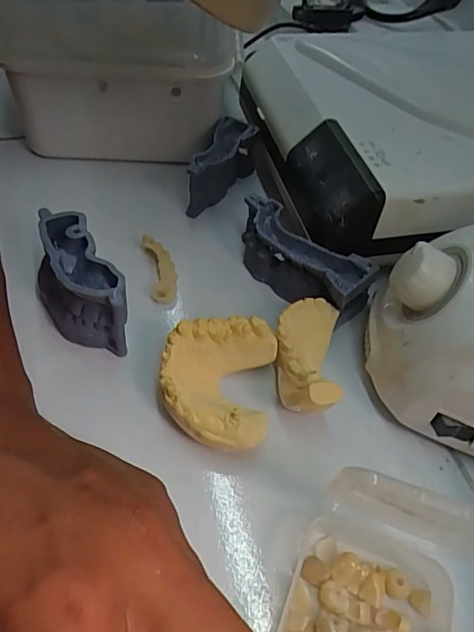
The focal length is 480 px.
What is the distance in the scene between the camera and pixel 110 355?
0.814 ft

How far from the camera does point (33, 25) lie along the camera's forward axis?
0.273 m

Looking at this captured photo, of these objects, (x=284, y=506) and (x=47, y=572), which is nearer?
(x=47, y=572)

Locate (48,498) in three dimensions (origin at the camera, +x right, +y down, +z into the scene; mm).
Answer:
(-55, 53, 141)

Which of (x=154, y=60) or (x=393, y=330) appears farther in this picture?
(x=154, y=60)

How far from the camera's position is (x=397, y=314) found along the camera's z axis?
0.756 ft

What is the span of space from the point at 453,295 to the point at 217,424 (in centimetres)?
11.5

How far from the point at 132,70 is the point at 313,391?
217 mm

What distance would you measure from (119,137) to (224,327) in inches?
6.89

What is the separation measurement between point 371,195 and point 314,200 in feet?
0.122

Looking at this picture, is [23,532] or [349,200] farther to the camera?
[349,200]

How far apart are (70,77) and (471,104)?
9.45 inches

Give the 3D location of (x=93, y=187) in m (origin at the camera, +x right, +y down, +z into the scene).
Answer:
(-0.099, -0.089, 0.332)

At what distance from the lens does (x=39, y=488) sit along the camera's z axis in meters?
0.143

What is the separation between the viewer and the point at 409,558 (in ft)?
0.611

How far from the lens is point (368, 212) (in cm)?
24.4

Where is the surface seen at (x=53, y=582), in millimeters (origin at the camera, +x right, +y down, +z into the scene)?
(-46, 67, 122)

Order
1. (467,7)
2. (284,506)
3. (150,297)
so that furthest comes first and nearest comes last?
(467,7), (150,297), (284,506)

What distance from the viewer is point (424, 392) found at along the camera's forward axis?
0.208 m

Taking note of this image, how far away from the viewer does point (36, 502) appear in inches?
5.50

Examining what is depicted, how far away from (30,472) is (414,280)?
16.6 centimetres

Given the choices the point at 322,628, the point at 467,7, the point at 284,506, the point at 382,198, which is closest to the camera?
the point at 322,628

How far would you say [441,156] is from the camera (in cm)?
26.6
